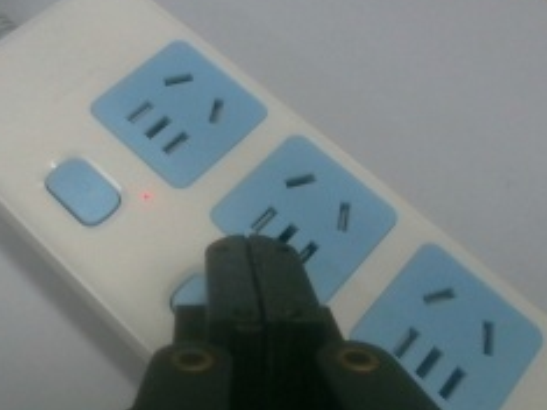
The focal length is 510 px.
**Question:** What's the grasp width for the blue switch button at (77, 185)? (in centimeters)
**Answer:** Probably around 1 centimeter.

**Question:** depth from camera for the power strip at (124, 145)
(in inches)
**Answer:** Approximately 5 inches.

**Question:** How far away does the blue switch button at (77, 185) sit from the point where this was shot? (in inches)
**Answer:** 5 inches, roughly.

